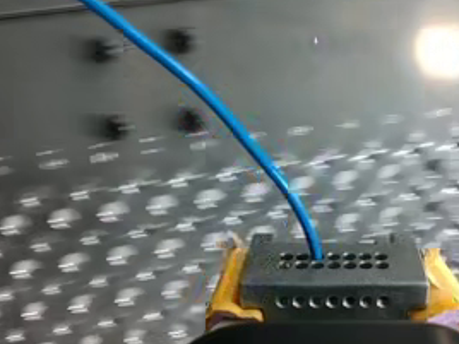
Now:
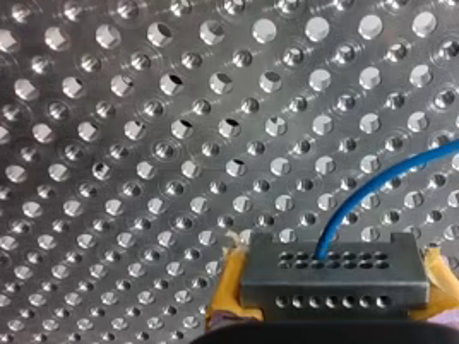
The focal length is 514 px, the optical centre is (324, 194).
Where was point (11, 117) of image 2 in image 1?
out of view
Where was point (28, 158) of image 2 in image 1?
out of view
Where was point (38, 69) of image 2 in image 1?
out of view
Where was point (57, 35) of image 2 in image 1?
out of view
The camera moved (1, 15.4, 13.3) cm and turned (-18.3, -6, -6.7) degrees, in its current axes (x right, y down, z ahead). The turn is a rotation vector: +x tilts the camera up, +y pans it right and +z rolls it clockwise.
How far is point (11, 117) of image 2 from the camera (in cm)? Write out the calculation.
Match in image 1: out of view, so can't triangulate
Depth ~ 21.9 cm
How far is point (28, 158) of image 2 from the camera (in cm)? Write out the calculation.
Match in image 1: out of view, so can't triangulate
Depth ~ 23.0 cm
